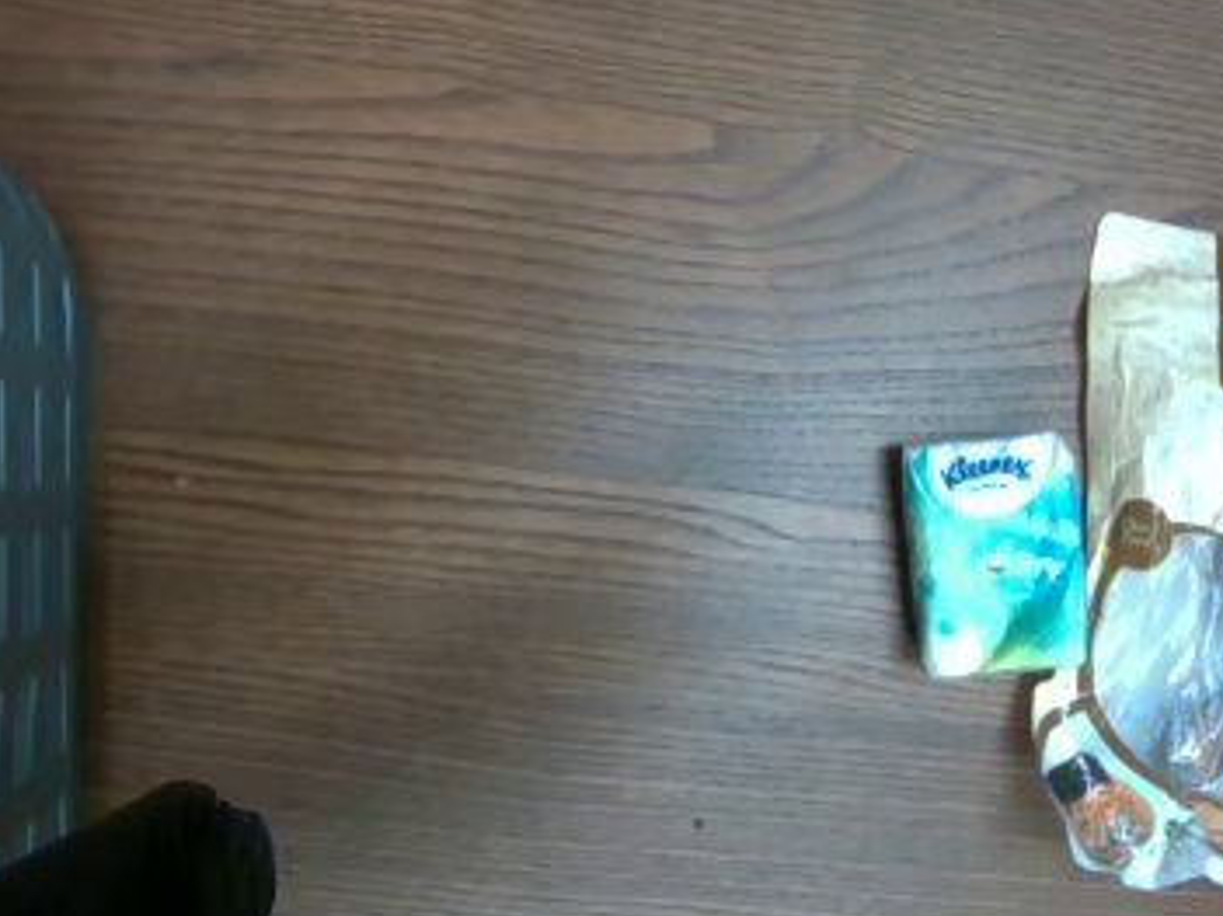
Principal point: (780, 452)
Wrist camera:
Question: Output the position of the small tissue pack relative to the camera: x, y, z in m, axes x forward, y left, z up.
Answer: 0.361, -0.068, -0.032

